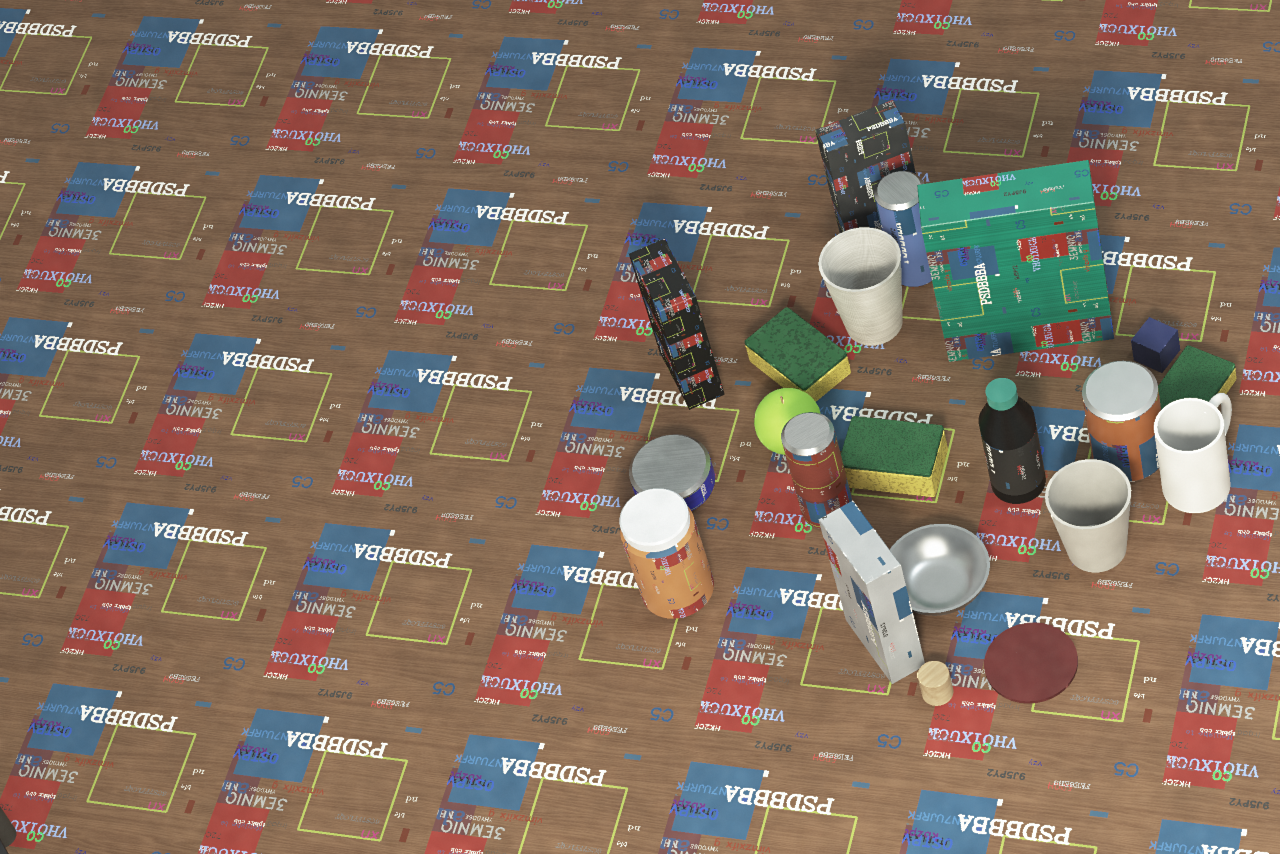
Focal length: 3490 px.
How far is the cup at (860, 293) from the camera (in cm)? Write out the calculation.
Actual span ~ 12.2 cm
Endpoints: (858, 228), (863, 344)
Span in pixels = sqrt((863 - 858)**2 + (344 - 228)**2) = 116 px
Distance from the camera = focal length * actual span / span in pixels = 3490 * 12.2 / 116 = 367.1 cm
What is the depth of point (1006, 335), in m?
3.583
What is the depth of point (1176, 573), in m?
3.405
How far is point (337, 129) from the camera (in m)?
3.993
